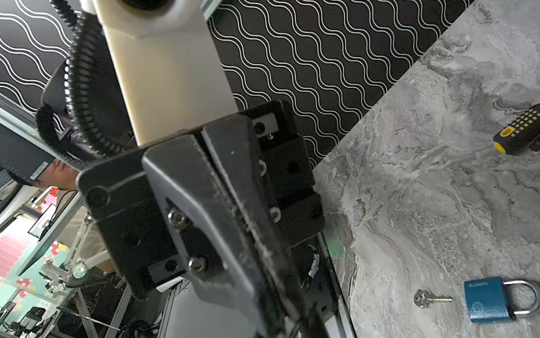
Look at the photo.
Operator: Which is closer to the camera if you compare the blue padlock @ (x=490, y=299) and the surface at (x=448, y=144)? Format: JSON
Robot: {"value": "blue padlock @ (x=490, y=299)"}
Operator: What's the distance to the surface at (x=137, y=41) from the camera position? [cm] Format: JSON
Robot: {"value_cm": 11.9}
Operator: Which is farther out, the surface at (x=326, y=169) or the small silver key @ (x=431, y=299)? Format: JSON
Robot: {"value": "surface at (x=326, y=169)"}
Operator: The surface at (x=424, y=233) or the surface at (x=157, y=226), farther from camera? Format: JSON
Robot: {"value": "surface at (x=424, y=233)"}
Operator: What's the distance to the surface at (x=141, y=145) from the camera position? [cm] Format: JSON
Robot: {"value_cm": 12.8}
